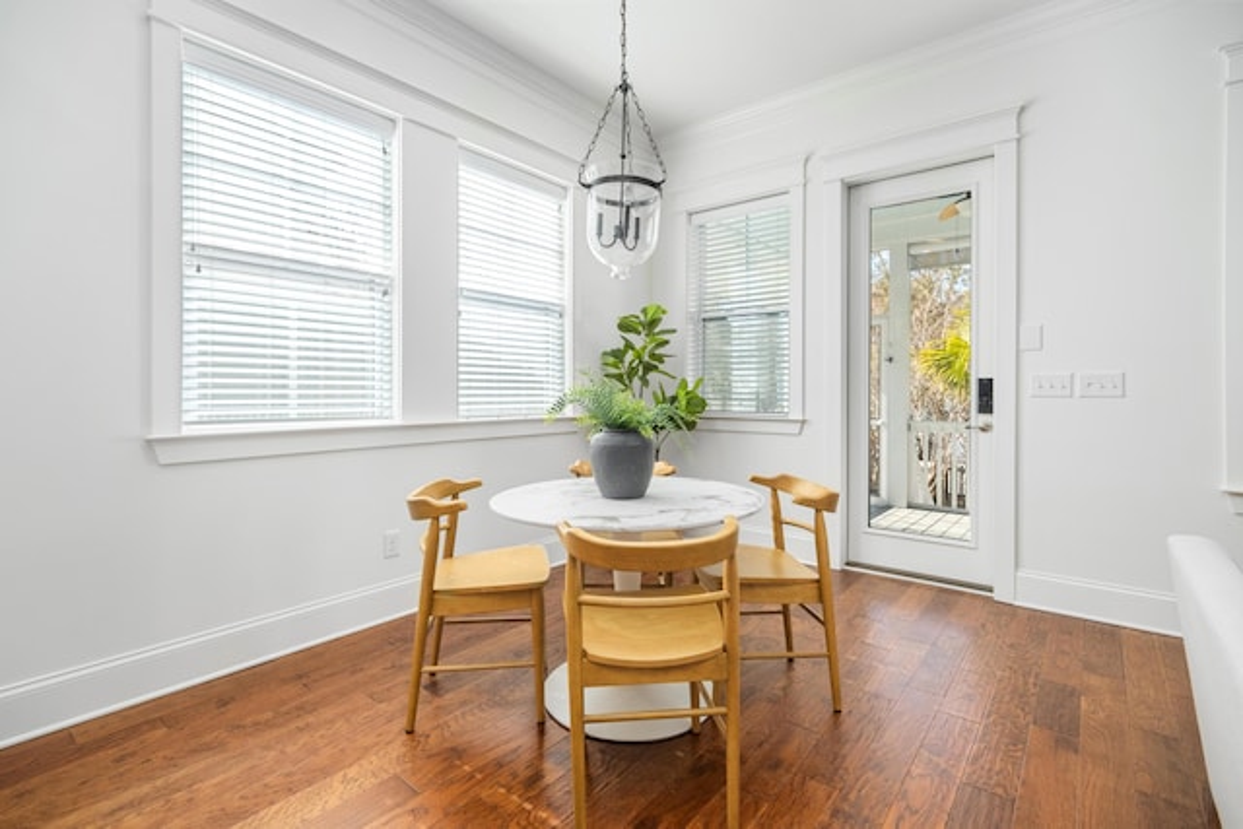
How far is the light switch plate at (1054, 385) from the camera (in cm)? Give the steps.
Edges: (1029, 385), (1074, 385)
Physical size ~ 22.0 cm
Size in the image = 1074 - 1029 = 45 px
Focal length ~ 620 px
Distance = focal length * physical size / size in the image = 620 * 22.0 / 45 = 303.1 cm
